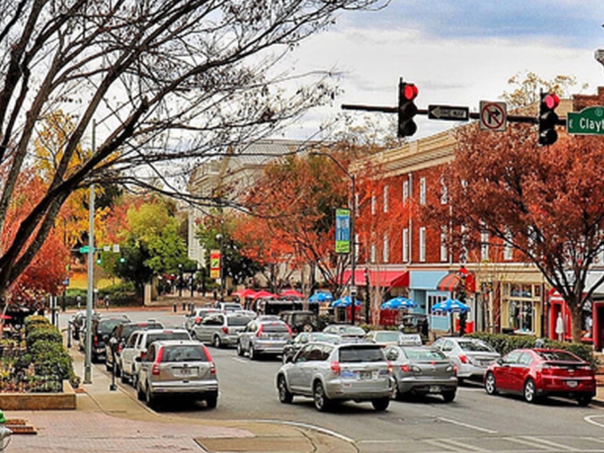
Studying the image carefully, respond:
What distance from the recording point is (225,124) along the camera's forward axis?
19.0m

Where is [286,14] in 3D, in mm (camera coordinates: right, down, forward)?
(-249, -3385, 17937)

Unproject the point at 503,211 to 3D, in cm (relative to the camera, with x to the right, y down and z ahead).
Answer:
(638, -47, 3563)

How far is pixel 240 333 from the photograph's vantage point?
47260mm

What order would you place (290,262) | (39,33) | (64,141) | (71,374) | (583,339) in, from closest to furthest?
(39,33), (64,141), (71,374), (583,339), (290,262)

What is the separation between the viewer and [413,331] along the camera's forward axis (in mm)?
52626

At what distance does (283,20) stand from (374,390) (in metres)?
9.76

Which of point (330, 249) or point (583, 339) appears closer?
point (583, 339)

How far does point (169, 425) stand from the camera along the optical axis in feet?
70.0

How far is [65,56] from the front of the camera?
62.7 feet

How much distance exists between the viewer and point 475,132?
3643 centimetres

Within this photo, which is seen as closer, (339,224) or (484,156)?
(484,156)

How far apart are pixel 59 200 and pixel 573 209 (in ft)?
59.9

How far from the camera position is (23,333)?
4822cm

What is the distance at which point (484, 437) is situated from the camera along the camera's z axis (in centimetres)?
2021

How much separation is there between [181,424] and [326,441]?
3.43 meters

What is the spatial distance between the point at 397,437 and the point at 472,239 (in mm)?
19187

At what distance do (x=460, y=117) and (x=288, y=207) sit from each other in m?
13.2

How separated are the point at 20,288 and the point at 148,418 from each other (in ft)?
89.4

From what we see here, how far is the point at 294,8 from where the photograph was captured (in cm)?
1789

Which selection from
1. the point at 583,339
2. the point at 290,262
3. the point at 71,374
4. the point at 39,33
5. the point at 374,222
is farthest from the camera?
the point at 290,262

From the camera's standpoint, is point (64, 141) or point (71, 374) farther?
point (71, 374)

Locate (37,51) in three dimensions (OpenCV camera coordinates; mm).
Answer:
(-4329, -2870, 18472)
